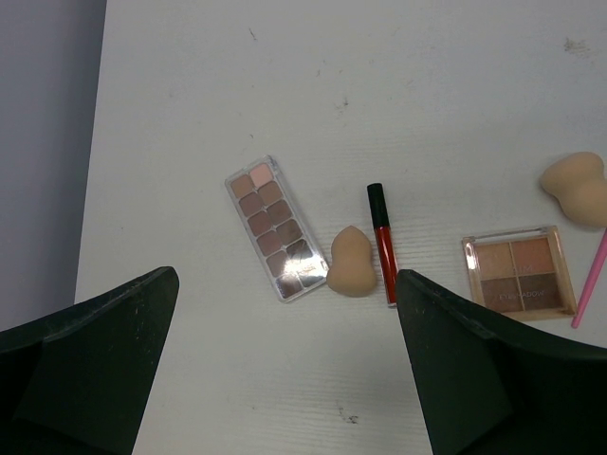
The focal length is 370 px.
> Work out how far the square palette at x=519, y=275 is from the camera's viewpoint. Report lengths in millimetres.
~276 millimetres.
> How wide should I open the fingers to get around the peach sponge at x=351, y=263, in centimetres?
~3 centimetres.
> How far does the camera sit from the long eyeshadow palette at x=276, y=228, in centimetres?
~33 centimetres.
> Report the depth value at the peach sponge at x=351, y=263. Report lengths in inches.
~11 inches.
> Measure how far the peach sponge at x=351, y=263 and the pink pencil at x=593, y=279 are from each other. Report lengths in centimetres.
~18 centimetres.
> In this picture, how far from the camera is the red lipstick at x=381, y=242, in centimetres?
~30 centimetres.
